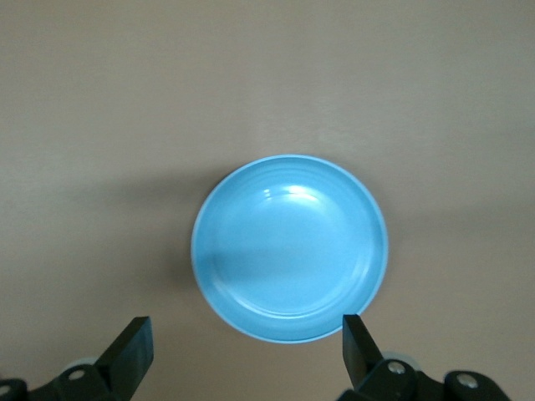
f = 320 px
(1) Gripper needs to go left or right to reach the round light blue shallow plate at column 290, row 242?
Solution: right
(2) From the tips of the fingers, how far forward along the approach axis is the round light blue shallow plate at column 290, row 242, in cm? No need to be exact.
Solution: 18 cm
